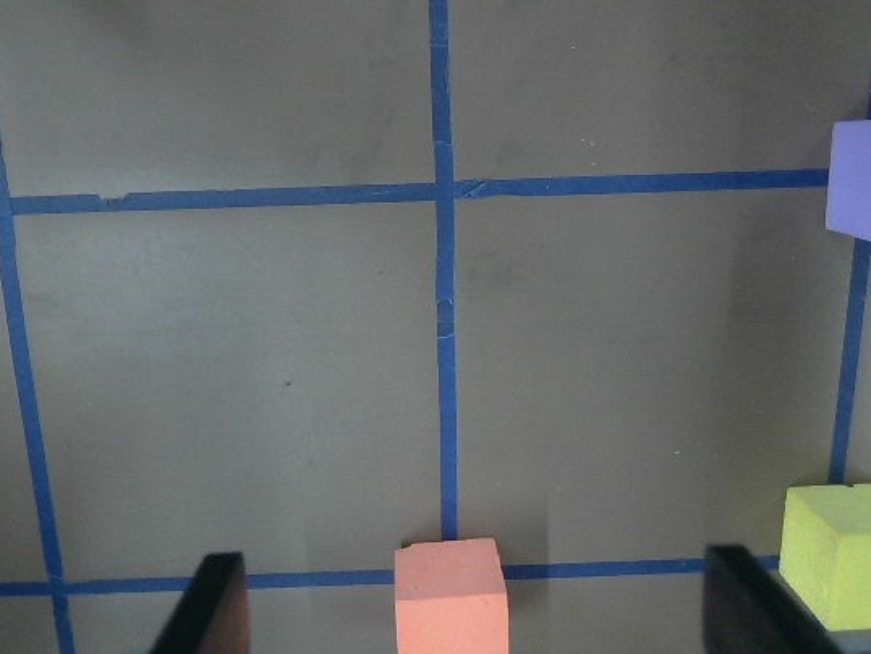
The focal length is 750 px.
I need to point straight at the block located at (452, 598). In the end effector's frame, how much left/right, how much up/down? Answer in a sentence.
The sideways and vertical offset from the gripper's axis to the block located at (452, 598) is 0.3 inches to the right and 5.2 inches down.
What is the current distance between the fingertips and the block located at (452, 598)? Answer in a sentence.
The block located at (452, 598) lies roughly 10.6 inches from the fingertips.
